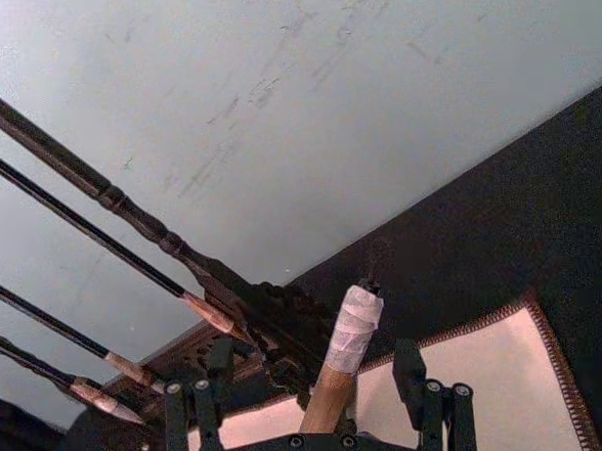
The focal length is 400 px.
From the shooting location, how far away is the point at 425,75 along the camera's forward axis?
1.015 ft

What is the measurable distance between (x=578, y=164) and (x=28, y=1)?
0.425 metres

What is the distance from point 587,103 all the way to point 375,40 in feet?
0.517

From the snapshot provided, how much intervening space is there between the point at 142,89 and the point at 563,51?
332 mm

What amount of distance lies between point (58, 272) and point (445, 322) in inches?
20.08

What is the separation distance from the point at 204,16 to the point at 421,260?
0.830 ft

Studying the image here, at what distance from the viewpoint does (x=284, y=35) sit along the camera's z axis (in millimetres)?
305

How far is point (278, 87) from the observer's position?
332 mm

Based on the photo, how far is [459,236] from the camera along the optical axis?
30.3 centimetres

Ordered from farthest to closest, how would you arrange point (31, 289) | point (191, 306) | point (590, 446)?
point (31, 289) → point (191, 306) → point (590, 446)

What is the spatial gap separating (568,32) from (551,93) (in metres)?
0.043

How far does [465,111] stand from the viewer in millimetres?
322

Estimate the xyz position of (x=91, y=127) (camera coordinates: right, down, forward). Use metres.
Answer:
(-0.202, -0.095, 0.384)

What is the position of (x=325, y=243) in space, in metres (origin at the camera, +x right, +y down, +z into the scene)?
(0.026, 0.020, 0.435)

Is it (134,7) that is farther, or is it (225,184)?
(225,184)

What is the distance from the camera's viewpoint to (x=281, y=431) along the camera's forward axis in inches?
12.32

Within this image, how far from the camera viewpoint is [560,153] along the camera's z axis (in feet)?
0.910

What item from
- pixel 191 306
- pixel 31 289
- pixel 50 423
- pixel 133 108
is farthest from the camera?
pixel 50 423

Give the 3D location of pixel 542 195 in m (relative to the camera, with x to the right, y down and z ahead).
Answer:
(0.159, -0.020, 0.267)

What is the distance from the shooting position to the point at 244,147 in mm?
374

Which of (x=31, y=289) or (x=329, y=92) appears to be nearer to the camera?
(x=329, y=92)

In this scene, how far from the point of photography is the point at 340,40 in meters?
0.303

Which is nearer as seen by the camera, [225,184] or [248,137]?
[248,137]
